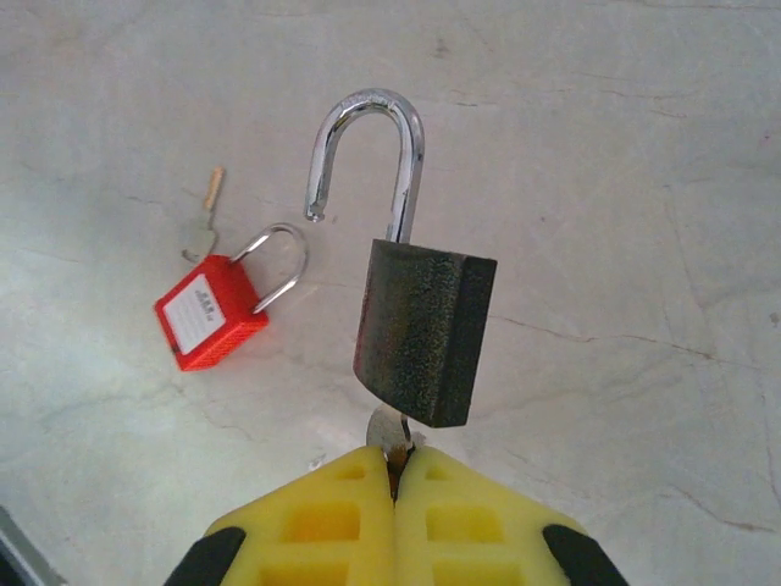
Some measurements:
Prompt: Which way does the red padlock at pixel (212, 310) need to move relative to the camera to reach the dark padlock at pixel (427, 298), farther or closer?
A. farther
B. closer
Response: B

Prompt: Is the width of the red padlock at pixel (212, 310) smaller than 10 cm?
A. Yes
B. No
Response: A

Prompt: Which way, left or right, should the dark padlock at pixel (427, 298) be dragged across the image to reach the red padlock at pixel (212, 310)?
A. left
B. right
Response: A

